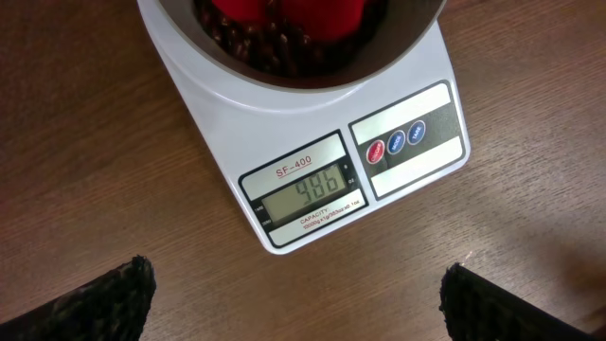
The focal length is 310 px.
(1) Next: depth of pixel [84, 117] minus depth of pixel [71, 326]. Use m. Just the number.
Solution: 0.12
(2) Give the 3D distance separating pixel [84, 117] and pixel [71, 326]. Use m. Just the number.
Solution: 0.16
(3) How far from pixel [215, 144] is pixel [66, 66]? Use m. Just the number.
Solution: 0.10
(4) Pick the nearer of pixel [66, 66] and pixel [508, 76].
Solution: pixel [66, 66]
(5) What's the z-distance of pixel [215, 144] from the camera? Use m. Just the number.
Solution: 0.18
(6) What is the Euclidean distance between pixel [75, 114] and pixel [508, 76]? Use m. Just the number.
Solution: 0.29
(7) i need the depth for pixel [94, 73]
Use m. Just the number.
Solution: 0.18
